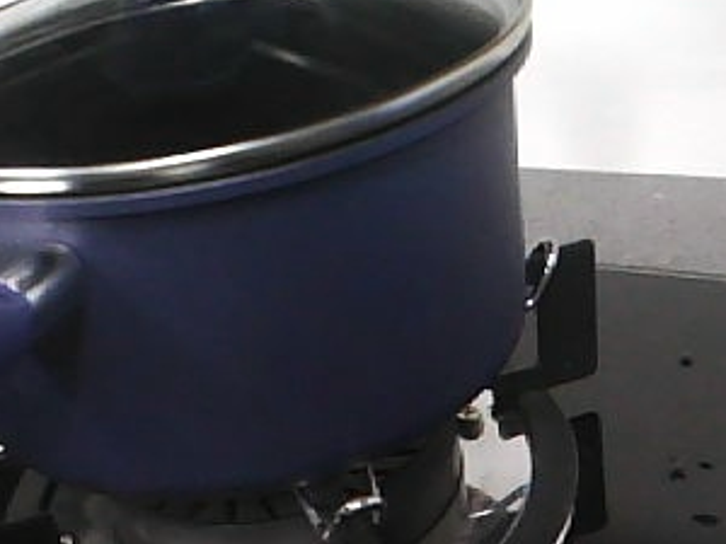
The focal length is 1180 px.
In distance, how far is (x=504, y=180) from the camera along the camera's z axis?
0.952 feet

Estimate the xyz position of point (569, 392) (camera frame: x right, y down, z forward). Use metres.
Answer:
(0.071, 0.042, 0.405)

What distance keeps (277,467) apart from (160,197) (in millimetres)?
73

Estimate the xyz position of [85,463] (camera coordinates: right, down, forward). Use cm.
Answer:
(-6.5, 4.5, 27.5)

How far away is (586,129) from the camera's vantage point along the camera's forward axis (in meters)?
0.572

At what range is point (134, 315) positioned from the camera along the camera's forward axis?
24.9 centimetres

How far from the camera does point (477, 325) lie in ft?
0.948

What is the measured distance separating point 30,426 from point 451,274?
4.15 inches

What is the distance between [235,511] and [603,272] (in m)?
0.220

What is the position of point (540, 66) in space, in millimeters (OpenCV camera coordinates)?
(83, -95, 565)

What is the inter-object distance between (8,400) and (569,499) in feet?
0.538

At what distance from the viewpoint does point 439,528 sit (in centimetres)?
33.7

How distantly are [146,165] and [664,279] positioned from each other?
28.1cm

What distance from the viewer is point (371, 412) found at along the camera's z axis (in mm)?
272

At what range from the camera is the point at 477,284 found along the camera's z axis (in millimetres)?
285

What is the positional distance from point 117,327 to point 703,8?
356mm

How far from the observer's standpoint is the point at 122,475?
274mm

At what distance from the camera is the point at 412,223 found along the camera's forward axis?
26.0 centimetres

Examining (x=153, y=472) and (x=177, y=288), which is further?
(x=153, y=472)

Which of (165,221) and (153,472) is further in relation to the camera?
(153,472)
